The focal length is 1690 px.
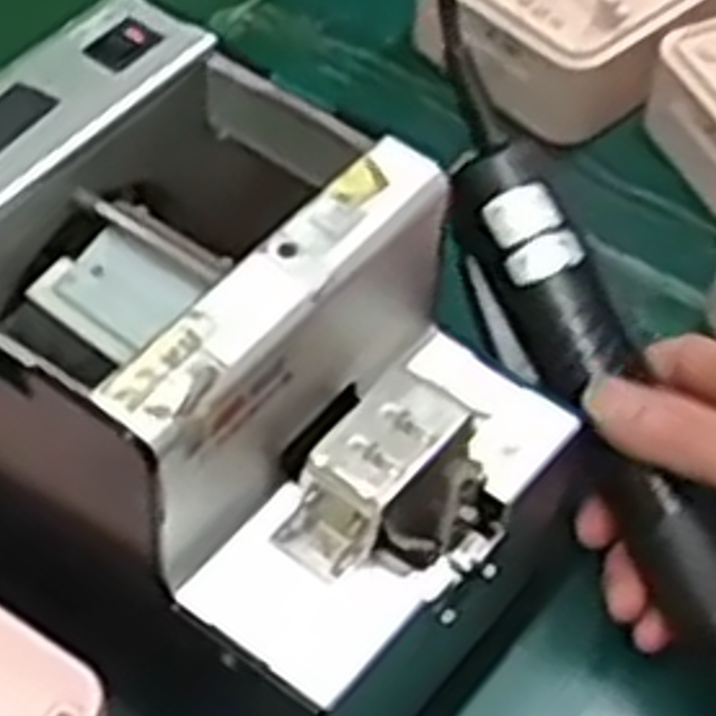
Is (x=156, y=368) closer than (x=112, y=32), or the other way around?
(x=156, y=368)

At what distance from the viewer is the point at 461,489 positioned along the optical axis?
474 mm

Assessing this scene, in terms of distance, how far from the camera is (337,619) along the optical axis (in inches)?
18.15

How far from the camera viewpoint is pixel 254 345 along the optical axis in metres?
0.426

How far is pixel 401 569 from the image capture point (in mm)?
461

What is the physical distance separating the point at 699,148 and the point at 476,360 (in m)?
0.197

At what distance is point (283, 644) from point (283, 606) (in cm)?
1.1

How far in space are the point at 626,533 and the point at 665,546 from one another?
0.60 inches

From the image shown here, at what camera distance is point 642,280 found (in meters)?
0.639

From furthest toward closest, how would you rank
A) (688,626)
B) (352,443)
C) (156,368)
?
(688,626) > (352,443) > (156,368)

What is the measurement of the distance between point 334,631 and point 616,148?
283 mm

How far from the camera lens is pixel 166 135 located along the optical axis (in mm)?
510

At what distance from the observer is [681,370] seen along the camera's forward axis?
543mm

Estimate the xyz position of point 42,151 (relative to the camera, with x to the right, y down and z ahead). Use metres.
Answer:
(-0.087, -0.057, 0.465)

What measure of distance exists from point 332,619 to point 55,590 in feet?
0.307

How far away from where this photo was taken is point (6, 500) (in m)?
0.498

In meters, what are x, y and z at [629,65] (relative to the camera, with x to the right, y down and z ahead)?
(0.106, -0.114, 0.662)

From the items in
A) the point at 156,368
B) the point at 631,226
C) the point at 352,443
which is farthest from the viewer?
the point at 631,226

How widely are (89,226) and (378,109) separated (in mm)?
253

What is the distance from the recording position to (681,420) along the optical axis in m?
0.501

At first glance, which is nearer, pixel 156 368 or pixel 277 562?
pixel 156 368

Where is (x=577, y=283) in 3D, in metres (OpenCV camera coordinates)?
(0.069, -0.024, 0.533)

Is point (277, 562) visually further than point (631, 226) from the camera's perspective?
No
